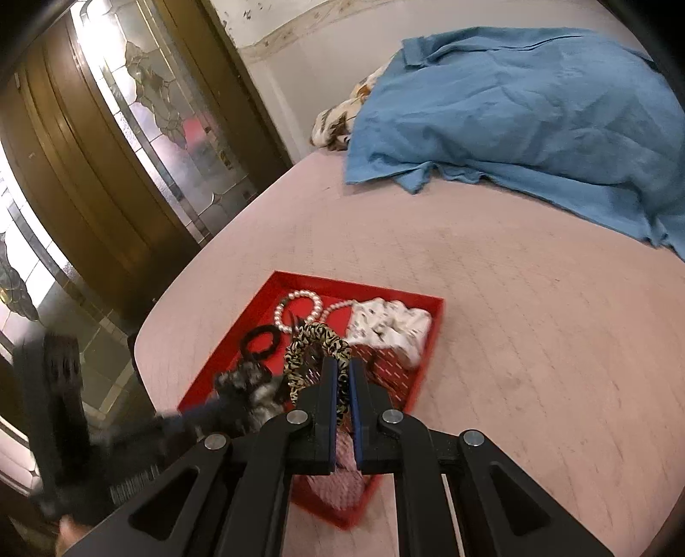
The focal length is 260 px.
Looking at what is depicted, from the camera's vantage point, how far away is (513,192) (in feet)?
1.247

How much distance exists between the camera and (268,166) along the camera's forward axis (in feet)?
3.476

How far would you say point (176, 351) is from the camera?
39.1cm

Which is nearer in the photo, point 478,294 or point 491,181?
point 478,294

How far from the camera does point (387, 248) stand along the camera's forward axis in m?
0.381

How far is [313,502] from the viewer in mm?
169

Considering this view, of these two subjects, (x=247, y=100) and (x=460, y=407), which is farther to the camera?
(x=247, y=100)

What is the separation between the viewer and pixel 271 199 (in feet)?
2.164

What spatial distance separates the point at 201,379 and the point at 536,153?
0.641 metres

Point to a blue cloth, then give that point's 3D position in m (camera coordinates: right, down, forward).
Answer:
(514, 111), at (0.317, -0.331, 0.302)

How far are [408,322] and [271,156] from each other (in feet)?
3.606

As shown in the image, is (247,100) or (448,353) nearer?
(448,353)

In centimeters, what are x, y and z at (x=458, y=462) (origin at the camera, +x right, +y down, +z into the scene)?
(3.6, 4.9, 6.1)

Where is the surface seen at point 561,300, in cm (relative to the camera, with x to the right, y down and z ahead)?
(26.7, 0.5, 23.0)

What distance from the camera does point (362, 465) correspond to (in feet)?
0.208

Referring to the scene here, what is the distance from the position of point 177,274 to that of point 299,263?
0.723m

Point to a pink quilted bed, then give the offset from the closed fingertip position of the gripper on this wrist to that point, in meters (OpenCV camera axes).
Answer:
(534, 321), offset (0.216, -0.008, 0.101)

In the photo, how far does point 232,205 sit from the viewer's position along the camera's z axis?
3.264 ft

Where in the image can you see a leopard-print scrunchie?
[314,337]

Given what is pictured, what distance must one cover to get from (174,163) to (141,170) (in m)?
0.138
